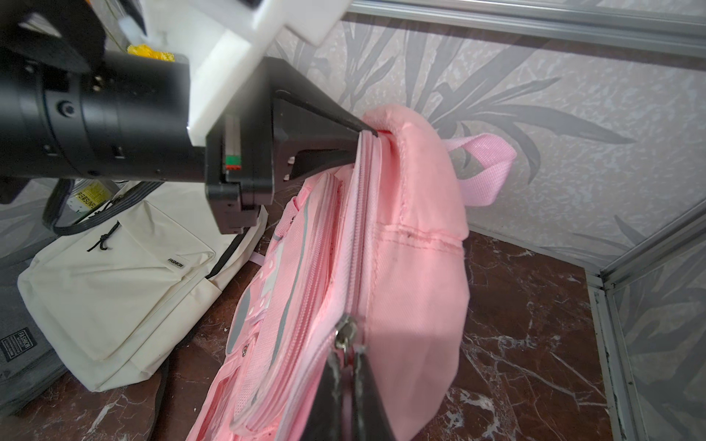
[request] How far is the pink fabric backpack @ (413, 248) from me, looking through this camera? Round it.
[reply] 0.11 metres.
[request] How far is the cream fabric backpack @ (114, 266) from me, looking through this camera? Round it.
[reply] 0.46 metres.
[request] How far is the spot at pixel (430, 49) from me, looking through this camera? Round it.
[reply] 0.43 metres.
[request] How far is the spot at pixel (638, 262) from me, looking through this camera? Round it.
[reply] 0.49 metres.
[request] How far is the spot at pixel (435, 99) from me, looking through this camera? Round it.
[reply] 0.48 metres.
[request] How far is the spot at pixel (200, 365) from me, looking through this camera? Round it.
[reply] 0.43 metres.
